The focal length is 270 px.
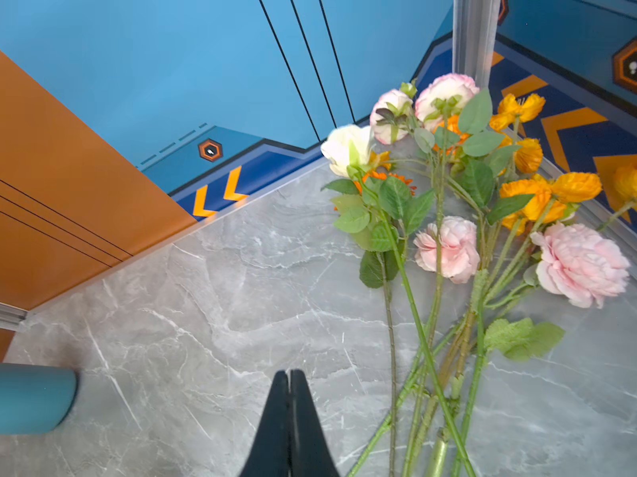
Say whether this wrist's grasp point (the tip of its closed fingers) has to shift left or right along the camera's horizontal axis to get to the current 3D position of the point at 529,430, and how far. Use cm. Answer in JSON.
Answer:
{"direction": "right", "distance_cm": 19.3}

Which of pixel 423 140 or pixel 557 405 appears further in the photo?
pixel 423 140

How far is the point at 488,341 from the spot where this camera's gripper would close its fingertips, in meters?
0.271

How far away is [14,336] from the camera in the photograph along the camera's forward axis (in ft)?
2.003

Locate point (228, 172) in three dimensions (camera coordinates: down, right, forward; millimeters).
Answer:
(-126, -185, 522)

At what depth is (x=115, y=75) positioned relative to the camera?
0.350 m

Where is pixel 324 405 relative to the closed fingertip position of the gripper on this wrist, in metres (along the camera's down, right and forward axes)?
(0.134, 0.016, 0.224)

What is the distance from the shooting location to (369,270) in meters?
0.373

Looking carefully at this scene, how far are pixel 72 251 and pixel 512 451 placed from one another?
2.680ft

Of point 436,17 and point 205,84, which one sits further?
point 436,17

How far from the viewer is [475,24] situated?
16.24 inches

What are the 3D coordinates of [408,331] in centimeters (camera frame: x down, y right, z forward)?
(10.0, 10.2, 32.7)

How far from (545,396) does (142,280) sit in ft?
2.093

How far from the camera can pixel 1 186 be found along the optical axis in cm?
41.5

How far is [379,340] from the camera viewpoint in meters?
0.333

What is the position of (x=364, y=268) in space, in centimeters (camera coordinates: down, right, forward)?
(3.7, 6.0, 37.7)

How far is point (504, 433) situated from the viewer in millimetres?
264

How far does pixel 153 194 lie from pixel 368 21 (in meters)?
0.478

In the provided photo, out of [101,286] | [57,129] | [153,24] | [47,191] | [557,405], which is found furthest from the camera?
[101,286]

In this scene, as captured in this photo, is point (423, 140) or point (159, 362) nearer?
point (423, 140)

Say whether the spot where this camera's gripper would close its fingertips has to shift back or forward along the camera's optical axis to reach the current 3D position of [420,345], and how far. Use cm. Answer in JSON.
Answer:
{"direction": "forward", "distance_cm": 22.1}

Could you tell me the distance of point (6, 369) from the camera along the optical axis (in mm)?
376

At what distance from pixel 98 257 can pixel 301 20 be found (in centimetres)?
65.6

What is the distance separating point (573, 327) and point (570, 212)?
104 millimetres

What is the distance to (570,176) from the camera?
27.7 centimetres

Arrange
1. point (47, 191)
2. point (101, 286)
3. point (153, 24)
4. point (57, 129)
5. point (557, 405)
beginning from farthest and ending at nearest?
point (101, 286) > point (47, 191) > point (57, 129) > point (153, 24) > point (557, 405)

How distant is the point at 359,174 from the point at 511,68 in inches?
11.45
